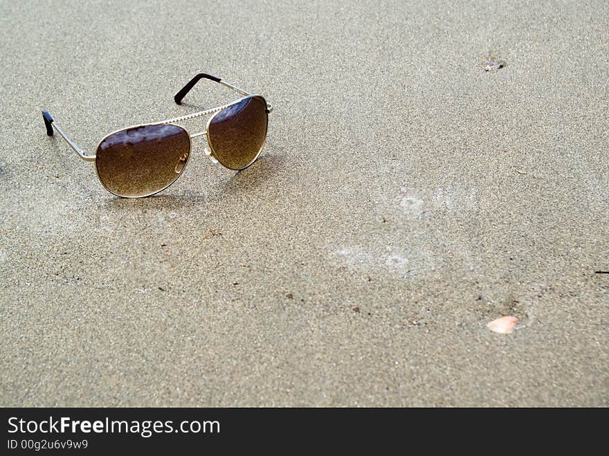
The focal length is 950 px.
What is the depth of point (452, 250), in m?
0.564
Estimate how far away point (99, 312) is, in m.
0.537
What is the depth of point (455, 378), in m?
0.496
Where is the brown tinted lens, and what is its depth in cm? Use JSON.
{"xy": [142, 159], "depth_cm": 61.4}
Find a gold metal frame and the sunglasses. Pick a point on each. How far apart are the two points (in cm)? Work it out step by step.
Gold metal frame: pixel (175, 124), depth ≈ 62.2 cm
Sunglasses: pixel (173, 144), depth ≈ 62.1 cm
Difference across the image ≈ 1.3 cm
Depth difference = 62.2 - 62.1 = 0.1 cm
Distance = sqrt(difference across the image^2 + depth difference^2) = sqrt(1.3^2 + 0.1^2) = 1.3 cm
